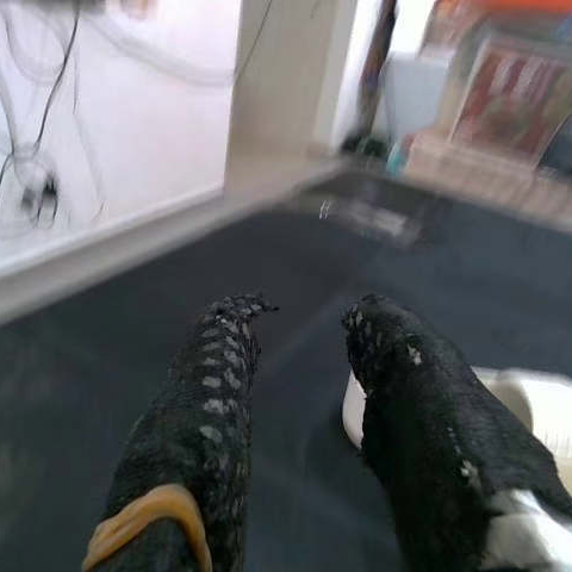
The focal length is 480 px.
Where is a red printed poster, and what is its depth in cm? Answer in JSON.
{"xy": [522, 94], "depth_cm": 83.4}
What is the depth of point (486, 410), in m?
0.06
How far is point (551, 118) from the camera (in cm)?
82.3
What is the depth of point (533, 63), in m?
0.81
